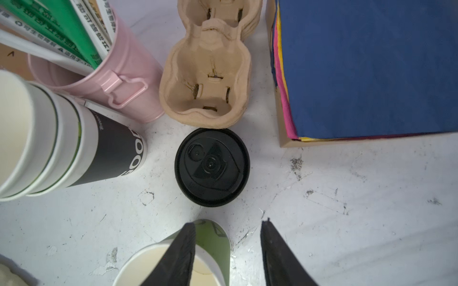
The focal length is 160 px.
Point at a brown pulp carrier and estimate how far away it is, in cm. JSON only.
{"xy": [205, 81], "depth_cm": 23.4}
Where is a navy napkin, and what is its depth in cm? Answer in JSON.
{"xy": [366, 67], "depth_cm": 17.3}
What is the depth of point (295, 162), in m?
0.22
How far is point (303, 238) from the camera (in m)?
0.20
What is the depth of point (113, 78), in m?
0.15
